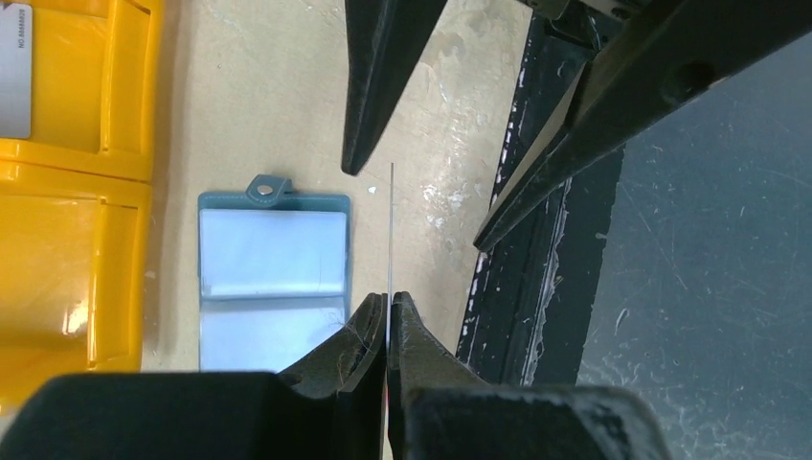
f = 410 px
Question: What lateral correction lines the TCP up with the orange three-compartment bin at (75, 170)?
Answer: It comes to 171 millimeters left.

Question: Estimate the distance between the camera and the orange three-compartment bin.
Answer: It's roughly 216 millimeters from the lens.

